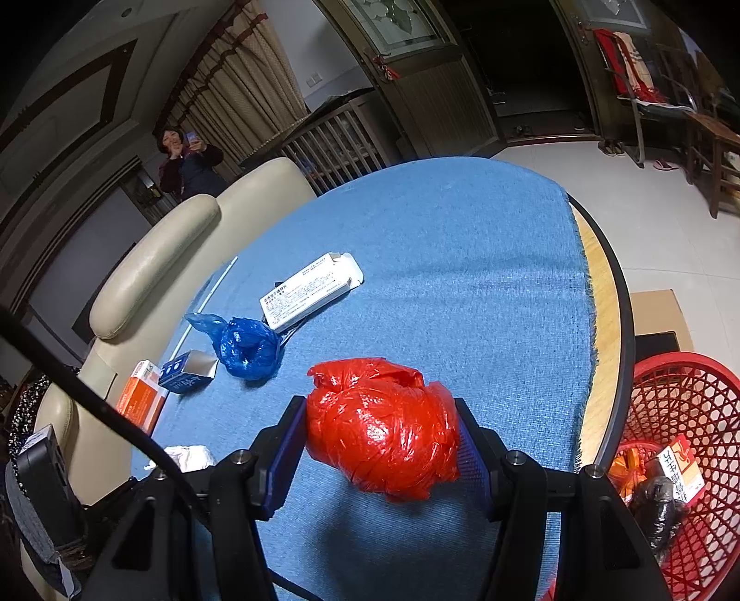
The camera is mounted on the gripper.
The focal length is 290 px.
> Give me the depth of point column 466, row 346. In mm, please.
Estimated at 203 mm.
> How far apart, point to point, are point column 453, row 495 and point column 349, row 120, in mm?
My estimate is 2154 mm.
> Is point column 349, row 120 in excess of 710 mm from the lens? Reply YES or NO.
YES
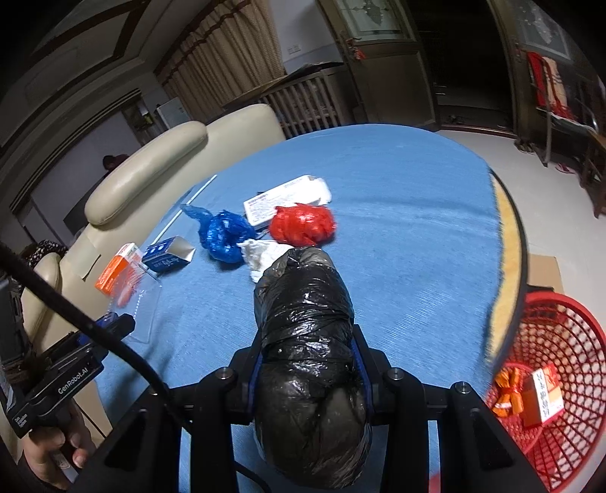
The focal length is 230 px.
> Give me the depth of point column 210, row 187. In mm, please.
Estimated at 666 mm.
> How far apart, point to point, are point column 295, row 91 and point column 186, row 87, in mm?
My estimate is 2815 mm.
> Is point column 371, row 103 in excess of 3100 mm from the lens? Reply YES or NO.
NO
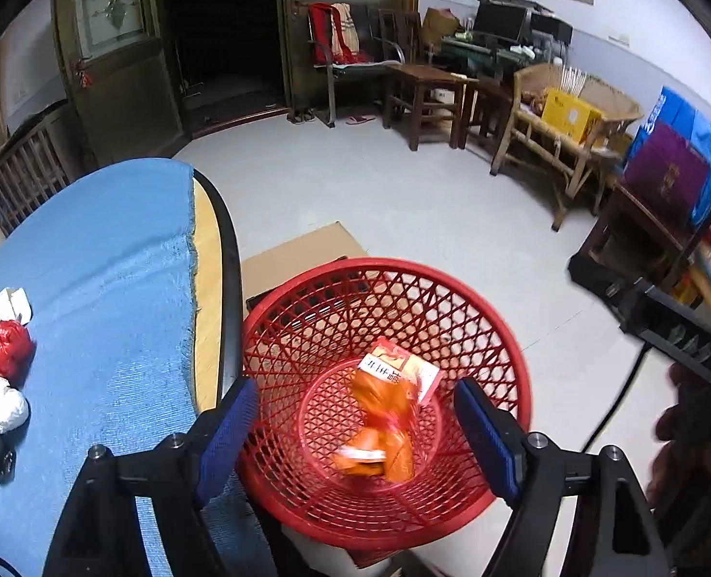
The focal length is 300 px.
> Give me the depth of point column 150, row 391. In mm, please.
Estimated at 144 mm.
> How far apart, point to point, are point column 558, row 220 and point column 150, row 391, in mm?
My estimate is 1574 mm.
> Is point column 336, row 434 in excess of 600 mm from the lens? Reply YES or NO.
NO
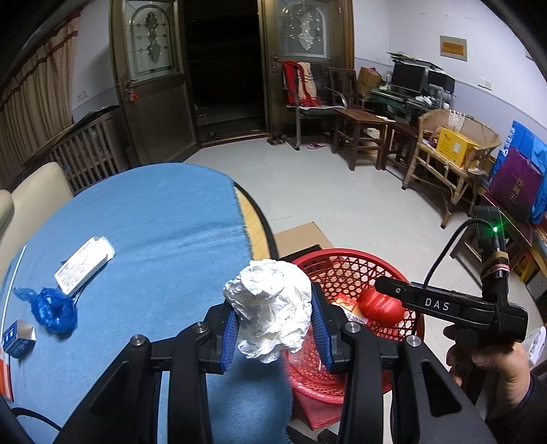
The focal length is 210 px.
> Give me the depth of point column 170, row 133. In mm, please.
Estimated at 1774 mm.
> How far apart, point to point, are point column 131, row 142 and point column 263, row 129, in mm?
My estimate is 1821 mm.
> Is point column 177, row 238 in excess of 700 mm from the lens? Reply YES or NO.
NO
